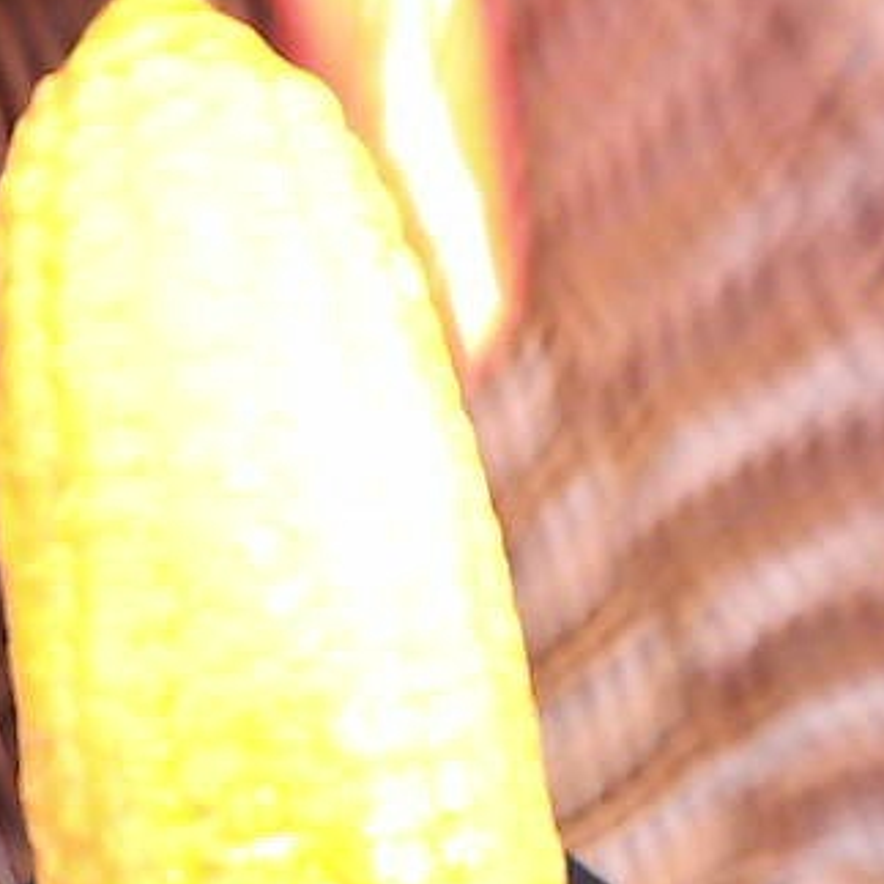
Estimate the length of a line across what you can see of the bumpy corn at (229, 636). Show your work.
Physical span: about 4.0 cm
Edge pixels: (13, 674), (512, 588)
Span in pixels = sqrt((512 - 13)^2 + (674 - 588)^2) = 506 px
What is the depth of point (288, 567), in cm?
8.7
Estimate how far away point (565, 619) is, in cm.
17.7
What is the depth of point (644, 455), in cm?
17.2
